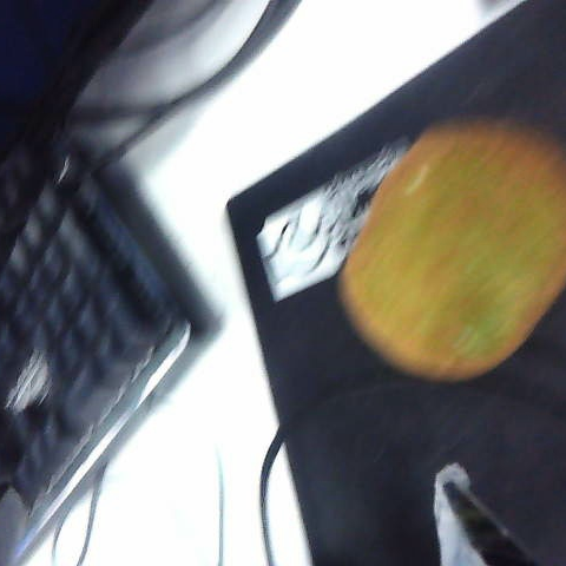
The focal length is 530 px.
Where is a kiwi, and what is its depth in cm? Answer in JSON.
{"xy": [467, 248], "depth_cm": 12.9}
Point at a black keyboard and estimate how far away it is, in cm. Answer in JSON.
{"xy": [35, 355], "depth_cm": 26.5}
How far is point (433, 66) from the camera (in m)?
0.188
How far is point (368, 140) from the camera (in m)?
0.203
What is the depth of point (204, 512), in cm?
25.2
